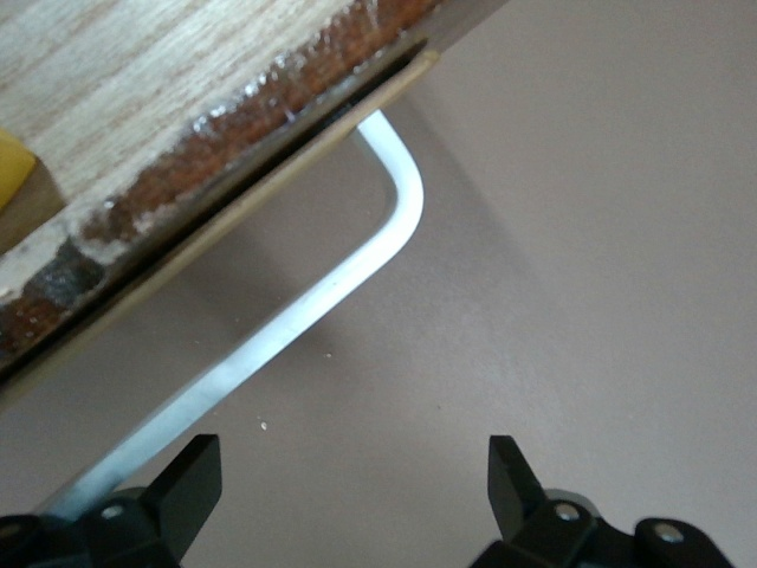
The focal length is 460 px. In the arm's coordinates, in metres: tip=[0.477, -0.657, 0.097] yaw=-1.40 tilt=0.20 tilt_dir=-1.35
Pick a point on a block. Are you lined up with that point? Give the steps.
Block: at (10, 179)
Going straight down, the gripper lands at: (328, 380)
Offset right in the image ~ -0.130 m
Offset up in the image ~ 0.108 m
Image right, in the arm's axes = (cos(yaw), sin(yaw)) = (cos(-1.40), sin(-1.40)) = (0.170, -0.985)
Image up, in the arm's axes = (-sin(yaw), cos(yaw)) = (0.985, 0.170)
Move = offset right * image right + offset up * image up = -0.130 * (0.170, -0.985) + 0.108 * (0.985, 0.170) = (0.084, 0.146) m
New position = tip + move = (0.477, -0.657) + (0.084, 0.146) = (0.561, -0.511) m
Length of the move = sqrt(0.084**2 + 0.146**2) = 0.168 m
Lined up (within 0.02 m)? 0.168 >= 0.02, so no
